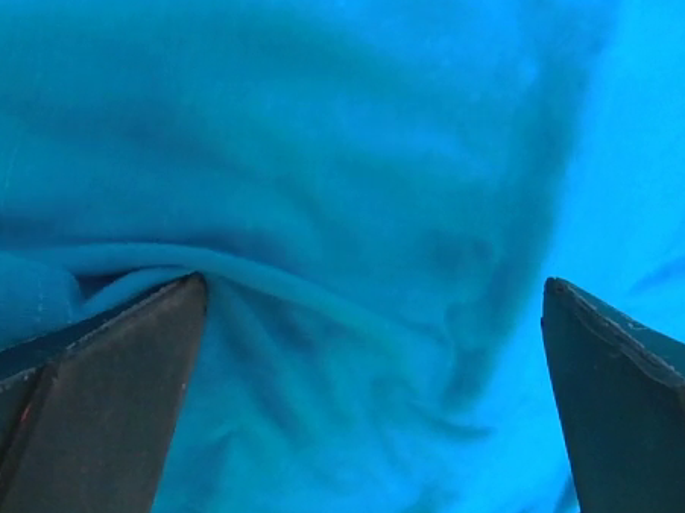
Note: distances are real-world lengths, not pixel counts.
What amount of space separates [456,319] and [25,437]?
13.7 centimetres

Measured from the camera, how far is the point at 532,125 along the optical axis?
18.1 cm

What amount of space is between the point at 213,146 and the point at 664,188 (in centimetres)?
18.5

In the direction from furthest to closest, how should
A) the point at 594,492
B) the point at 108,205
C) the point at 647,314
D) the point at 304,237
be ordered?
1. the point at 647,314
2. the point at 304,237
3. the point at 108,205
4. the point at 594,492

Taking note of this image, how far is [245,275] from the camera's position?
0.151 m

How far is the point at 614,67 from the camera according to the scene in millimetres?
186

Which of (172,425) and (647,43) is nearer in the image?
(172,425)

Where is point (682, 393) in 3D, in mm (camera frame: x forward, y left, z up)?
(76, -45, -18)

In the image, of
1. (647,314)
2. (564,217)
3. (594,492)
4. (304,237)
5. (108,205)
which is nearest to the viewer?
(594,492)

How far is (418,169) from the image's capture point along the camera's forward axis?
16.8 centimetres

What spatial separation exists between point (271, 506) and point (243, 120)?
121 millimetres

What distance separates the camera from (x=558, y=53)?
17.5 cm

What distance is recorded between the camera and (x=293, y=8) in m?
0.134

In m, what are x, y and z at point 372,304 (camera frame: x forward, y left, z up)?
(0.178, -0.009, -0.014)

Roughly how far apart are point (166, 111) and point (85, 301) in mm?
44

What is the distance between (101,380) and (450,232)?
0.362 feet

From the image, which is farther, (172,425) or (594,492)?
(172,425)

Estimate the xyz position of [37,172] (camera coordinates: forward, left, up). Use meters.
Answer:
(0.123, 0.061, 0.017)

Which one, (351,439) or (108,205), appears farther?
(351,439)

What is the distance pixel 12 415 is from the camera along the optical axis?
8.2cm

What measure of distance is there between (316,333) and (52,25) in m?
0.101

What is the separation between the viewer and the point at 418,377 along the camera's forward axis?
19.7 cm

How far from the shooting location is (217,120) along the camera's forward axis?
0.136 metres
